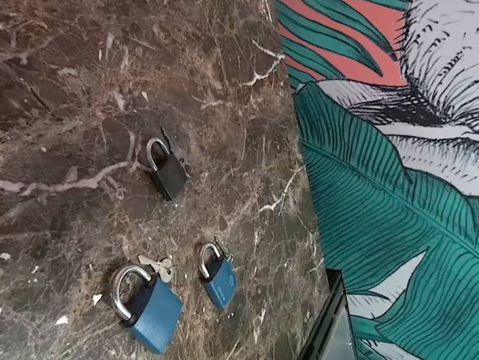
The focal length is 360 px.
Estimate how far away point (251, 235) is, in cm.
44.7
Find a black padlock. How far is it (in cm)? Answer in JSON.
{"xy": [168, 175], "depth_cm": 31.2}
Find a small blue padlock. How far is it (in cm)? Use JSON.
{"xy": [150, 319], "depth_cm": 27.3}
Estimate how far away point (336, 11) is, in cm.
60.4
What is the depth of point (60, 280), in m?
0.23
